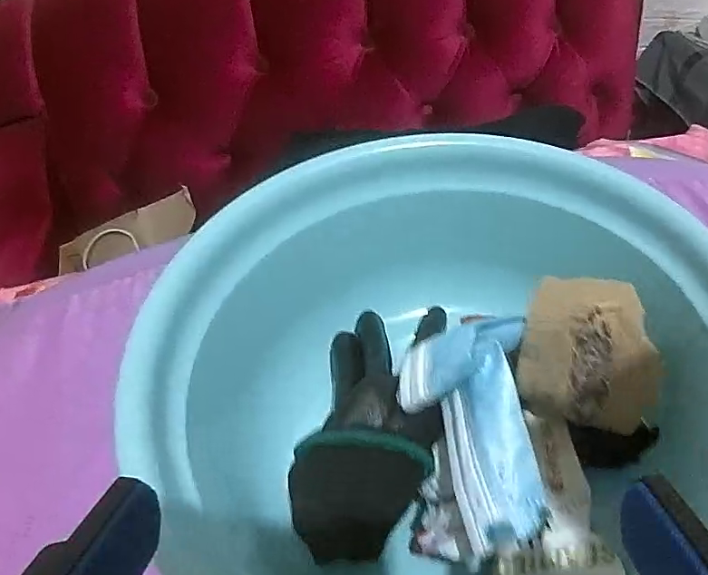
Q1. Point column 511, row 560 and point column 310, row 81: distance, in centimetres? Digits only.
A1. 82.4

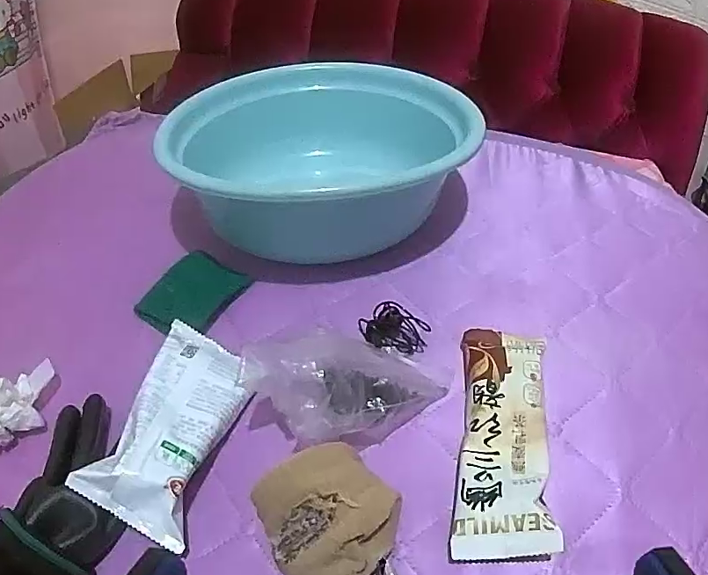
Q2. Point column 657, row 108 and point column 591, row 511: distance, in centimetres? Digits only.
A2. 107.6

